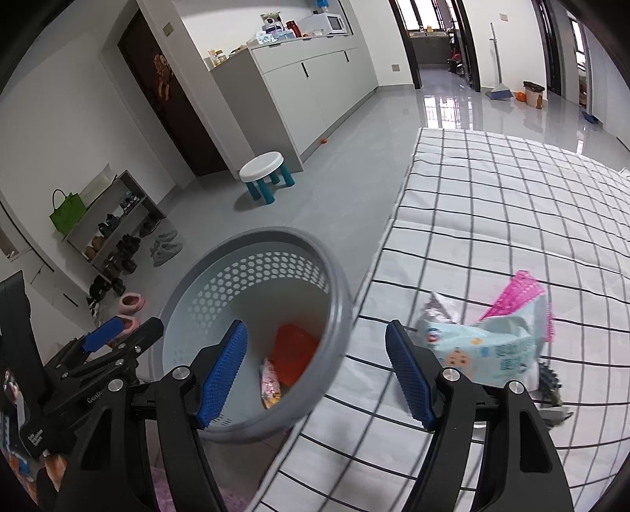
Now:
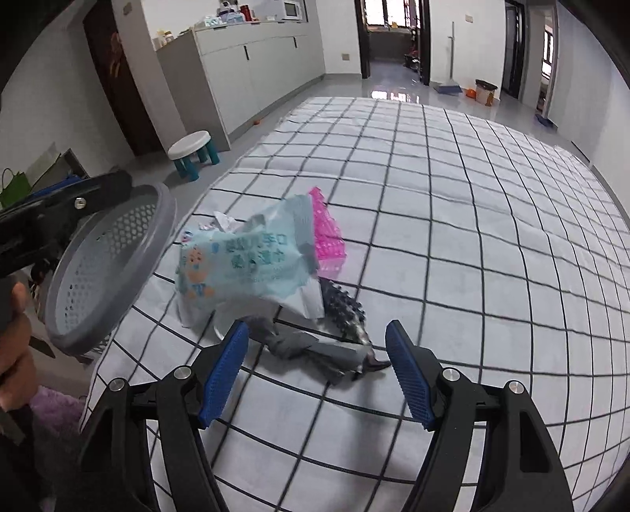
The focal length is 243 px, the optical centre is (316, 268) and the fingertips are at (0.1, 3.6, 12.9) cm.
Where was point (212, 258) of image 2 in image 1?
[480, 362]
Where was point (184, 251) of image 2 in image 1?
[439, 353]
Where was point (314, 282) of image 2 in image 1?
[535, 364]
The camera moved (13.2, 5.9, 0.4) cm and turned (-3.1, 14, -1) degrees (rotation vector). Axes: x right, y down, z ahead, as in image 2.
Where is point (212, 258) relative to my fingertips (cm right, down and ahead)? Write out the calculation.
In image 1: (480, 362)
Lens distortion: too large to triangulate
Estimated depth ≈ 13.7 cm
Right of the camera ≈ -6.3 cm
Down from the camera ≈ -0.6 cm
From the fingertips = (right, down, depth) - fingertips = (-6.3, -0.6, 13.7) - (0.1, 3.6, 12.9) = (-6.4, -4.2, 0.8) cm
Between the fingers? no
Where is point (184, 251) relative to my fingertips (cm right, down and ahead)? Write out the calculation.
In image 1: (439, 353)
Lens distortion: too large to triangulate
Estimated depth ≈ 14.7 cm
Right of the camera ≈ -9.0 cm
Down from the camera ≈ -1.1 cm
From the fingertips = (right, down, depth) - fingertips = (-9.0, -1.1, 14.7) - (0.1, 3.6, 12.9) = (-9.1, -4.7, 1.8) cm
Between the fingers? no
